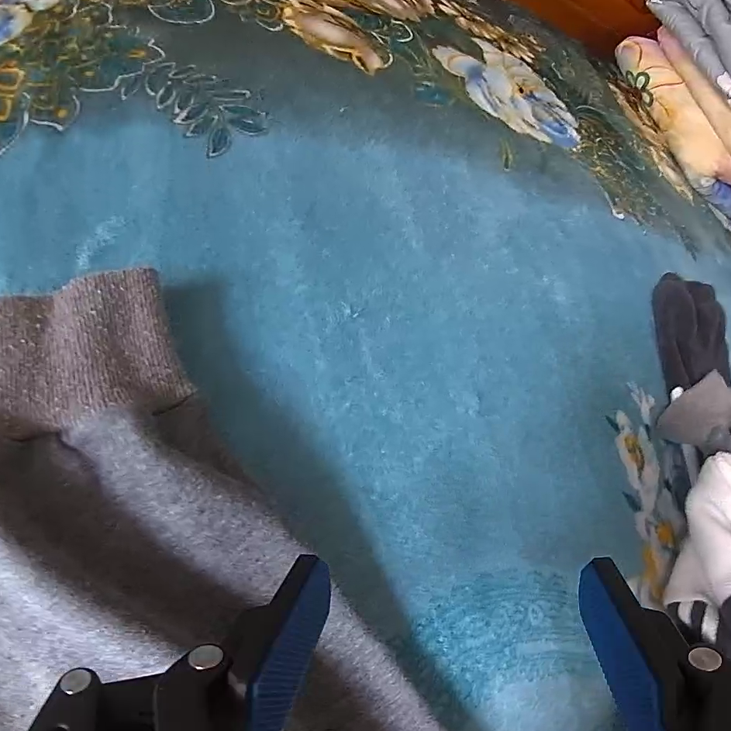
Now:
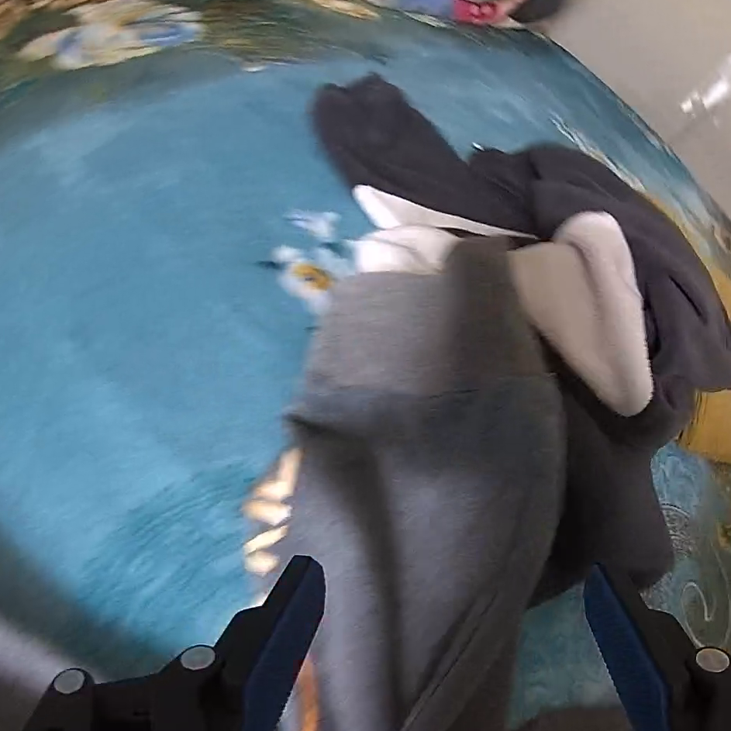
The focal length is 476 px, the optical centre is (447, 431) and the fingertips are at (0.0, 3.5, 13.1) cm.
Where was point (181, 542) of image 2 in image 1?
[506, 617]
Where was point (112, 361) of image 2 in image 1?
[502, 438]
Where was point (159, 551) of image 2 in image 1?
[489, 617]
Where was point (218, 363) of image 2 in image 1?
[569, 488]
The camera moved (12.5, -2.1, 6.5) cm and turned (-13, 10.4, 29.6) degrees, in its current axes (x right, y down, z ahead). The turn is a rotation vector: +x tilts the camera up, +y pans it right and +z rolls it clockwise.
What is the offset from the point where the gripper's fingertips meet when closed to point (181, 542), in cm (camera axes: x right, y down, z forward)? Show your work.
In image 1: (506, 617)
Lens distortion: too large to triangulate
Depth ~ 16.9 cm
Right of the camera ~ -10.9 cm
Down from the camera ~ 4.5 cm
Offset = (right, down, depth) - fingertips = (-10.9, 4.5, 16.9) - (0.0, 3.5, 13.1) = (-10.9, 1.0, 3.8) cm
If I closed now, would that point be between the fingertips? no
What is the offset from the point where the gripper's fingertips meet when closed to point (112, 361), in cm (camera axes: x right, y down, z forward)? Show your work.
In image 1: (502, 438)
Lens distortion: too large to triangulate
Depth ~ 17.9 cm
Right of the camera ~ -15.6 cm
Down from the camera ~ -3.3 cm
Offset = (right, down, depth) - fingertips = (-15.6, -3.3, 17.9) - (0.0, 3.5, 13.1) = (-15.6, -6.8, 4.8) cm
If I closed now, would that point be between the fingertips? no
